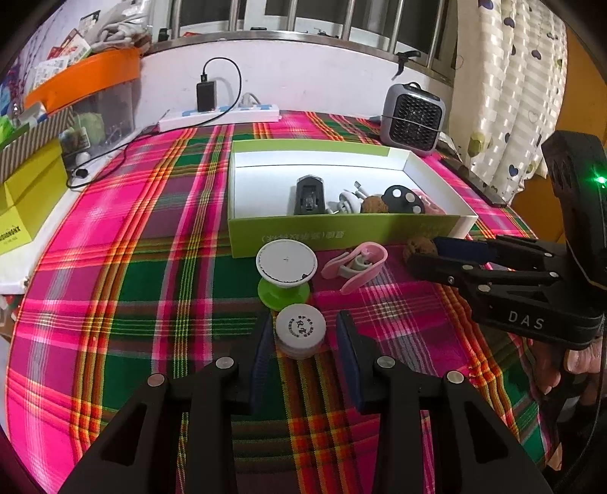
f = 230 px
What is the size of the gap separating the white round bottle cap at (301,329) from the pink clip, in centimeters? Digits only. 3.0
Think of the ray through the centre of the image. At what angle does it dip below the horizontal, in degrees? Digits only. 45
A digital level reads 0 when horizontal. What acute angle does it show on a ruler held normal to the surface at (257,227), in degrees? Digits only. 1
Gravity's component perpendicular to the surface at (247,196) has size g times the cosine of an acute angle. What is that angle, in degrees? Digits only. 2
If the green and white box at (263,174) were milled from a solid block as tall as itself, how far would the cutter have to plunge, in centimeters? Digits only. 3.4
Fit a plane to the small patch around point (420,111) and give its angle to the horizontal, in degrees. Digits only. 86
